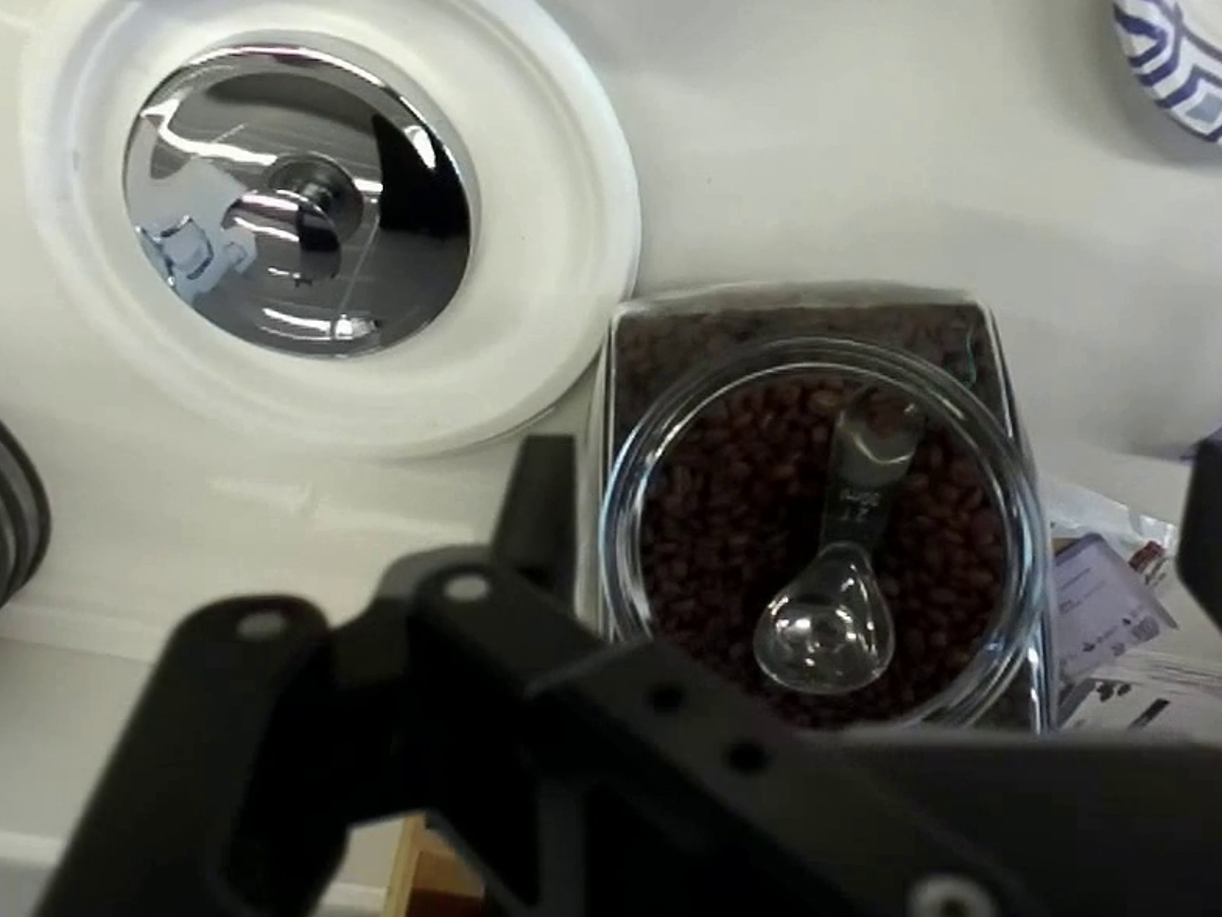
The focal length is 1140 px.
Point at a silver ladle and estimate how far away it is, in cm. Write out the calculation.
Location: (822, 642)
Edge pixels: (805, 691), (915, 407)
Span in the image = sqrt((915 - 805)^2 + (691 - 407)^2) = 305 px
True span ≈ 9.1 cm
Depth = focal length * true span / span in the image = 1140 * 9.1 / 305 = 34.0 cm
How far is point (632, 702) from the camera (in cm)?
9.1
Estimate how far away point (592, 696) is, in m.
0.091
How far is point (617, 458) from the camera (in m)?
0.359
